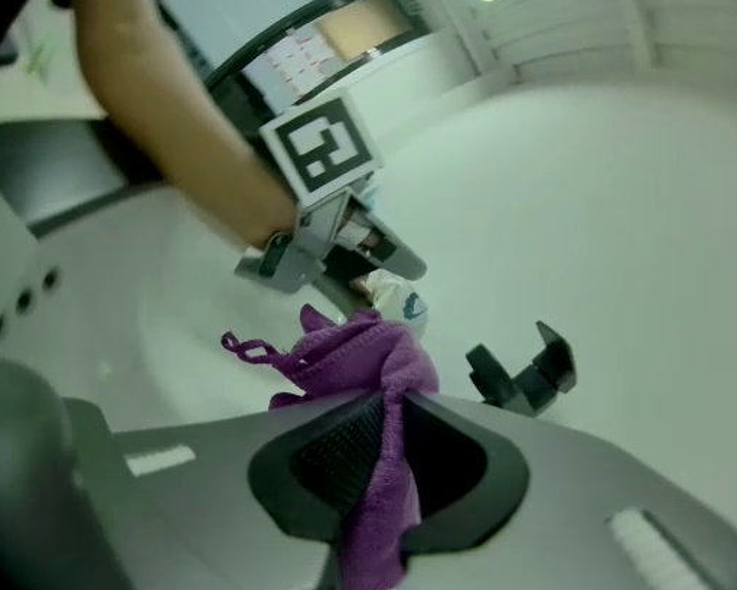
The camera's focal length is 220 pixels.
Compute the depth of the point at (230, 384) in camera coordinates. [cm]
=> Around 24.9 cm.
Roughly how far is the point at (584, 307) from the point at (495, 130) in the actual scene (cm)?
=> Around 105.4 cm.
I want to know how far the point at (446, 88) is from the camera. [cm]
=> Around 153.3 cm.
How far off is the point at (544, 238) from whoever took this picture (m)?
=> Around 0.326 m.
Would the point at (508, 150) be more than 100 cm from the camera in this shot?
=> No.
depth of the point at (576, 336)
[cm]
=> Around 21.2 cm.
